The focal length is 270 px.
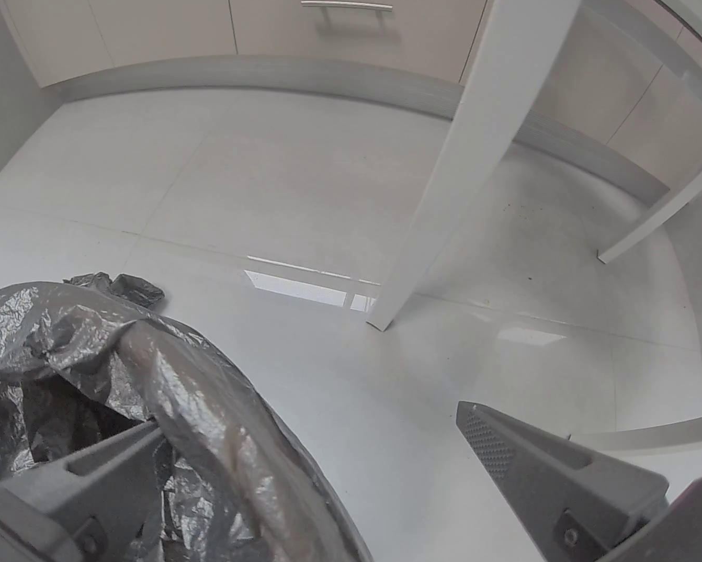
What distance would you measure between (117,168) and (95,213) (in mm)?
119

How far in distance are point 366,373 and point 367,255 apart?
160 millimetres

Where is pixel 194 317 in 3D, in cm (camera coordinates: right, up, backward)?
(-19.8, -4.8, -31.0)

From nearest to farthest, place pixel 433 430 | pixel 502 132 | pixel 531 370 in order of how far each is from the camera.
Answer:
pixel 502 132
pixel 433 430
pixel 531 370

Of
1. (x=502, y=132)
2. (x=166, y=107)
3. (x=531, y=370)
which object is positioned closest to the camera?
(x=502, y=132)

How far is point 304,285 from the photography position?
0.35 metres

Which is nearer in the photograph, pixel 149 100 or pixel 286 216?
pixel 286 216

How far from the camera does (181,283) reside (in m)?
0.33

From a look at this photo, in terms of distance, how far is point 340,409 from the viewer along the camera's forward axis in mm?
288

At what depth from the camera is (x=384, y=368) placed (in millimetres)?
314

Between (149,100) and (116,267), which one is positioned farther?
(149,100)

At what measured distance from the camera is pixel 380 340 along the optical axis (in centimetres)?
32.9

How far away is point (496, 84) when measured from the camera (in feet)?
0.27

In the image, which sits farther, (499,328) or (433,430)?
(499,328)

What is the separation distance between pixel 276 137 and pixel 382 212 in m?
0.26

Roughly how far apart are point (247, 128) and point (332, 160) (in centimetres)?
20.2

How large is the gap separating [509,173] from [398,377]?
0.48m

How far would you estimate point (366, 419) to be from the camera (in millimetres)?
287

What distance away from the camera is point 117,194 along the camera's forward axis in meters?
0.38

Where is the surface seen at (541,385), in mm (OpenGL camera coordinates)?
(266, -145, -324)

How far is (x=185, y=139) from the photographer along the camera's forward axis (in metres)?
0.45

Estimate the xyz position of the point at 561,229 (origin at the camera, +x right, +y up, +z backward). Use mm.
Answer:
(415, 97, -456)

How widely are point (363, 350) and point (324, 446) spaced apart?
0.388ft
